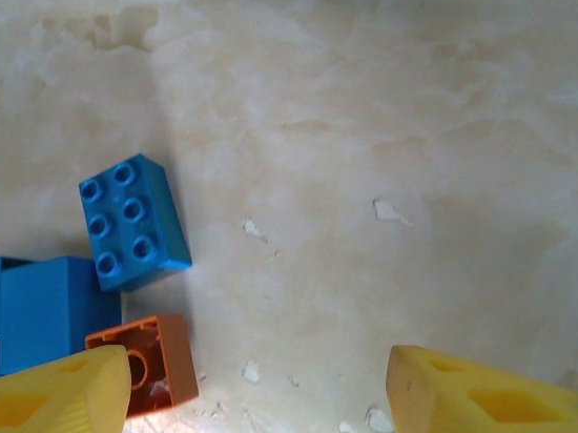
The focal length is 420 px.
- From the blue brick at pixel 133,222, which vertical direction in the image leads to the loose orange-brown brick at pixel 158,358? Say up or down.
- down
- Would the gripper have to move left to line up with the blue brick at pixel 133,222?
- yes
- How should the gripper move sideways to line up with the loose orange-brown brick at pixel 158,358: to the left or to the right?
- left
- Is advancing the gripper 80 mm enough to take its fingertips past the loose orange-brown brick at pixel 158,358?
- yes
